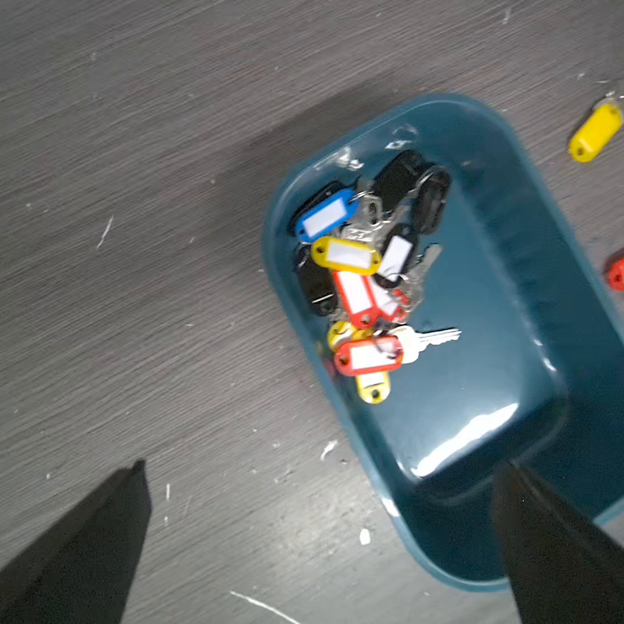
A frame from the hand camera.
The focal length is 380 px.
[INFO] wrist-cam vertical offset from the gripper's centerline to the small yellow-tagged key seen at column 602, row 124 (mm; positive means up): +57
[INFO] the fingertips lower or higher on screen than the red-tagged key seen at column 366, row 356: lower
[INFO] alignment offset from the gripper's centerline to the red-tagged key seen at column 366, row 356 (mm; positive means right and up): +37, -73
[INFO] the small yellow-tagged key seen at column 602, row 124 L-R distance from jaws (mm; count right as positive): +220
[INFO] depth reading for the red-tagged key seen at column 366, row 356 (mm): 259
